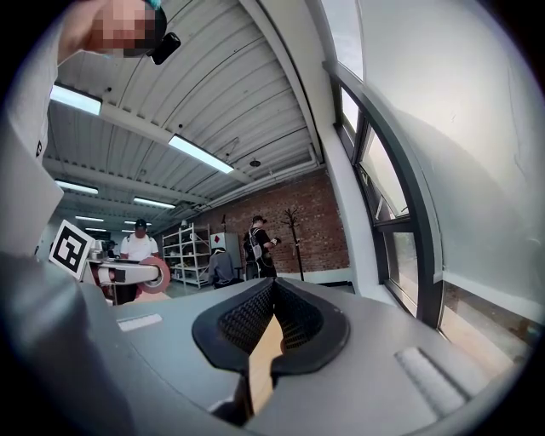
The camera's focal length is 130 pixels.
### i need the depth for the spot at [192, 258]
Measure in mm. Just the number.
4047

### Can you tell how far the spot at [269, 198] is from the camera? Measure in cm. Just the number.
322

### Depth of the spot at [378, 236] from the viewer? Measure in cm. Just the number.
120

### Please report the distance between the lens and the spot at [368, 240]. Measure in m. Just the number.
1.27

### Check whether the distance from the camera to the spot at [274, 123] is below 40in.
No

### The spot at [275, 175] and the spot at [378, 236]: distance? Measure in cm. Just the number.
221

